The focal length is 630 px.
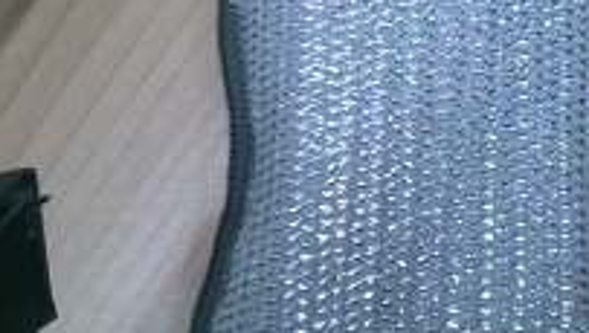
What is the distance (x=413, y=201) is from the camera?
144 mm

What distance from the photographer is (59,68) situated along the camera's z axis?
0.166 m

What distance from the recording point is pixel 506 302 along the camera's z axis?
0.463 ft

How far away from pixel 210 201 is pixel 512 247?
0.073 metres

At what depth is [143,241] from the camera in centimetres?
16.0

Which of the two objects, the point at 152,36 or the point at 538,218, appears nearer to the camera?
the point at 538,218

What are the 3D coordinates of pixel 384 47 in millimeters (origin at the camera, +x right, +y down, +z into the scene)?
(21, -28, 148)

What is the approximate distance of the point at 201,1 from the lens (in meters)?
0.167

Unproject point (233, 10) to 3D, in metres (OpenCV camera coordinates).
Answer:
(-0.015, -0.038, 0.153)

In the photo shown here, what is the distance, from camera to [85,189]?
6.39 inches

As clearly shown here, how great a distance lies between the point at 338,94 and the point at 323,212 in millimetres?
28

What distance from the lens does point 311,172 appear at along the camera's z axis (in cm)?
14.6

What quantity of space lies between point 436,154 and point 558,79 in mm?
33

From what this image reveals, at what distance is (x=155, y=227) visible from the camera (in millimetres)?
160

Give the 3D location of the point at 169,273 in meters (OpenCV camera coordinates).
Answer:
(-0.032, 0.027, 0.158)

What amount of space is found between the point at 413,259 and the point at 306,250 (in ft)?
0.079

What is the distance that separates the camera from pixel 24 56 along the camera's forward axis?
16.7cm

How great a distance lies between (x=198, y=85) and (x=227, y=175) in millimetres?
28

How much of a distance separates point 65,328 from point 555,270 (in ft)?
0.389
